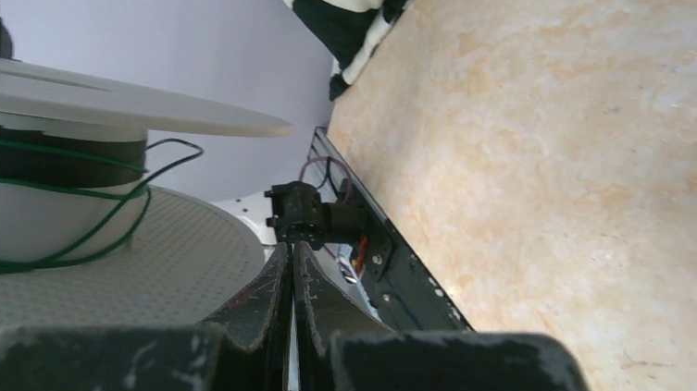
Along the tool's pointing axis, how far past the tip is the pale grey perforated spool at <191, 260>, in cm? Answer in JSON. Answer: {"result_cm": 0.7}
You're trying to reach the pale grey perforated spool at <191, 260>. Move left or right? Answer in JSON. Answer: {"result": "left"}
